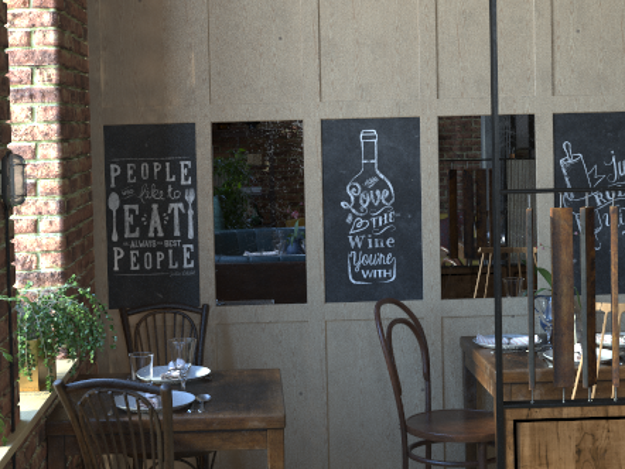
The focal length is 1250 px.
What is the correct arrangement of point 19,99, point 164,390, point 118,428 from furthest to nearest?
1. point 19,99
2. point 118,428
3. point 164,390

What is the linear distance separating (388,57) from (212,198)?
0.93 metres

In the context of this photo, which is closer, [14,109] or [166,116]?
[14,109]

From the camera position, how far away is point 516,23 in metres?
5.16

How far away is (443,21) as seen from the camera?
16.9ft

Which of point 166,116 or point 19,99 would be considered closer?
point 19,99

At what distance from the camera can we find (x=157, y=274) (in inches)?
204

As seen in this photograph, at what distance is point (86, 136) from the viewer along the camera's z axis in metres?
4.98

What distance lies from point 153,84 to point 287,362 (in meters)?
1.29

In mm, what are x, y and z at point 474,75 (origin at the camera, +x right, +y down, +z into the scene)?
(671, -662, 5173)

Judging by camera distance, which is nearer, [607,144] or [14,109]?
[14,109]

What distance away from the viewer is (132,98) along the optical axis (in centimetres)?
511

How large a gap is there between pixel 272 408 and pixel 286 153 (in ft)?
4.88

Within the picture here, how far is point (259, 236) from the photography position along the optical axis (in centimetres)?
519

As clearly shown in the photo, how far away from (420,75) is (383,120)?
241 mm

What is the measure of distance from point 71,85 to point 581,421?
2.23 m

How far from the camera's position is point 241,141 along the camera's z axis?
16.9 ft

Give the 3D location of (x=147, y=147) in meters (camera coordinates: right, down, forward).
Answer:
(-0.68, -0.36, 5.13)

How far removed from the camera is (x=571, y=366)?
3506 mm

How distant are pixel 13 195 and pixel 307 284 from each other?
212cm

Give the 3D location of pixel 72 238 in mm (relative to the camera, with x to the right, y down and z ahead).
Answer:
(-877, 12, 4541)

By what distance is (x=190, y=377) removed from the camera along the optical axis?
448cm

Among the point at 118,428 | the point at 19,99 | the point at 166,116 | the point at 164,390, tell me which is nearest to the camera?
the point at 164,390
